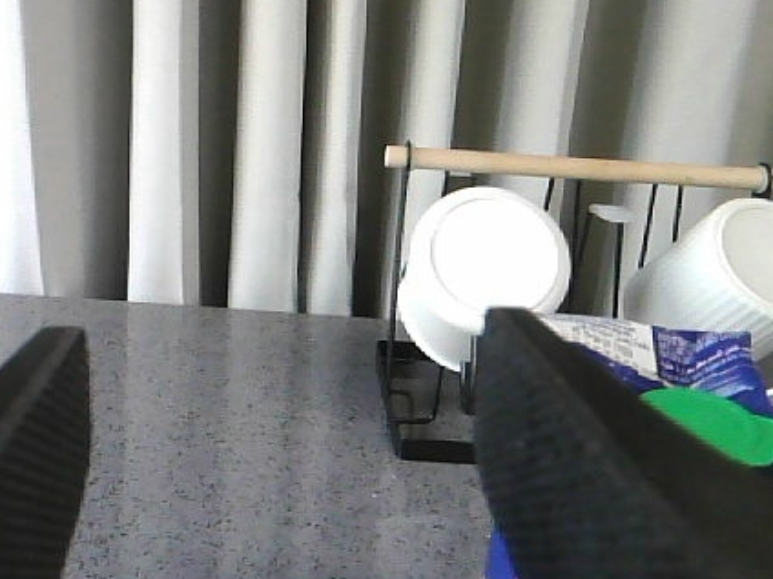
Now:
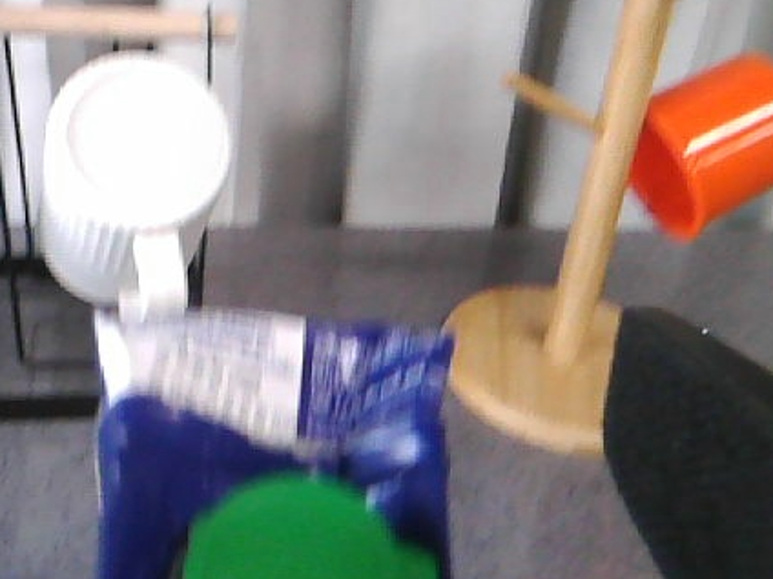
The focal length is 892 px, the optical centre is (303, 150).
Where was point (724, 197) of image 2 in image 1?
out of view
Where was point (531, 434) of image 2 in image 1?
out of view
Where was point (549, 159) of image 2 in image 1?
out of view
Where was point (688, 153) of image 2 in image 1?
out of view
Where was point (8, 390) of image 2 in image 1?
hidden
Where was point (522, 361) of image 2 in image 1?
out of view
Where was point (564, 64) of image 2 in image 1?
out of view
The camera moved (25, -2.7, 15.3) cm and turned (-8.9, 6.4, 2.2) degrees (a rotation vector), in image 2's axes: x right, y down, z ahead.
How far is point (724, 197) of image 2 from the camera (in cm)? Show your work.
In image 1: out of view, so can't triangulate
Estimated depth ≈ 42.5 cm
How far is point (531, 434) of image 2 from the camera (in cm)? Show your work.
In image 1: out of view, so can't triangulate
Estimated depth ≈ 43.1 cm
